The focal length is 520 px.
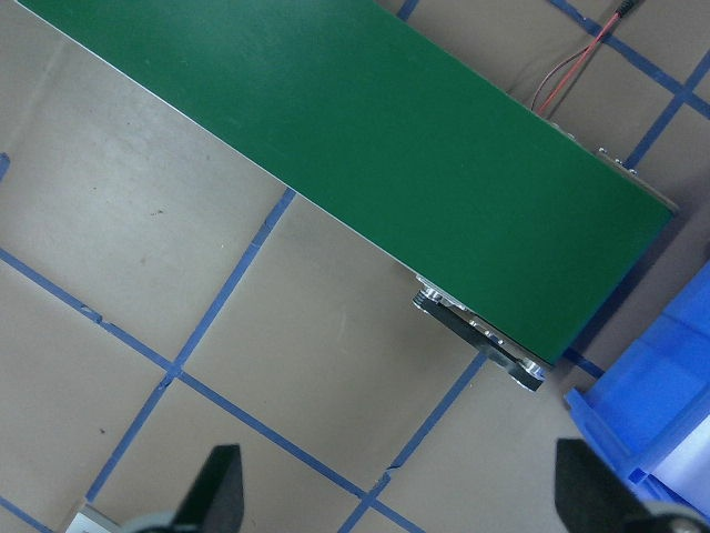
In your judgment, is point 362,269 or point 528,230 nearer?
point 528,230

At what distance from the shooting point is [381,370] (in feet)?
1.65

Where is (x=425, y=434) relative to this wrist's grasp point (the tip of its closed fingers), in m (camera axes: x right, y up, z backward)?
(0.056, -0.109, -0.351)

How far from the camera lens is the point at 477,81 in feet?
1.25

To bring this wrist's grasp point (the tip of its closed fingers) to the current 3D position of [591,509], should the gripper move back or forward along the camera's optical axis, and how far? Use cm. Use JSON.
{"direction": "back", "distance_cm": 3.8}

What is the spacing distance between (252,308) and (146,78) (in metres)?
0.22

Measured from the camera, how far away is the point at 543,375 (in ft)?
1.40

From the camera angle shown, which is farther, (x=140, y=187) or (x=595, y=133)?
(x=140, y=187)

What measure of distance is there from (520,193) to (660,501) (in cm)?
30.5

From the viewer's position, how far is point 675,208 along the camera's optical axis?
38.7 centimetres

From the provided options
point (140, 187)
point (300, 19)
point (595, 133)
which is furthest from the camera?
point (140, 187)

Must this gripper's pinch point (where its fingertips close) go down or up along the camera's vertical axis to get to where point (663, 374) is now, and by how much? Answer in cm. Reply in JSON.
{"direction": "down", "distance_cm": 2.8}

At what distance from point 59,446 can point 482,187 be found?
0.51m

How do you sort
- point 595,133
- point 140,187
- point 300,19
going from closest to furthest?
point 300,19
point 595,133
point 140,187

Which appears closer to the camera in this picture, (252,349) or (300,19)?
(300,19)

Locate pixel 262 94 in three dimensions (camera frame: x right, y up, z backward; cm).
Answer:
(-7.3, 13.1, -39.5)

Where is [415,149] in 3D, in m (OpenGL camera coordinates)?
(0.044, 0.089, -0.393)

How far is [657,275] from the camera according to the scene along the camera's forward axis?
1.527ft

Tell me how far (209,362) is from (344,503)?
0.20m

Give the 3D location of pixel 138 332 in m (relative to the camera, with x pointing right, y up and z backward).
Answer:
(-0.219, -0.066, -0.516)

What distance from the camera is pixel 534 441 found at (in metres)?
0.50

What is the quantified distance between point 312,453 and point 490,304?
0.25m

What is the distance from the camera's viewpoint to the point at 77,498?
555 mm

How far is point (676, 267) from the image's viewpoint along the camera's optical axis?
463 millimetres

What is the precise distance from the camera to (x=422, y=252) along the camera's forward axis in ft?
1.33

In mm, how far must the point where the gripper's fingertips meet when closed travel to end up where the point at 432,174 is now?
272

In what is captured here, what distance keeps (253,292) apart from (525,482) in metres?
0.33
